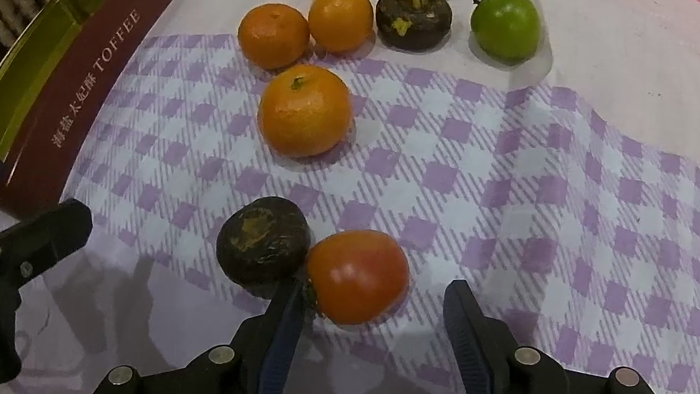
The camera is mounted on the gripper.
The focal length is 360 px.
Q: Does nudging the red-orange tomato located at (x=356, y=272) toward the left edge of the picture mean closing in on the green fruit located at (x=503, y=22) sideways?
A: no
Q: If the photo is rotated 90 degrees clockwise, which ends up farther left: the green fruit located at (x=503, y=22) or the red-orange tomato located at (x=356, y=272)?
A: the red-orange tomato
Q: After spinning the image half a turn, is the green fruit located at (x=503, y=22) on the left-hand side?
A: yes
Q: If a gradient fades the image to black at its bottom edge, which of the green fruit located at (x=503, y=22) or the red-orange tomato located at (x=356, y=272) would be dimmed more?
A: the red-orange tomato
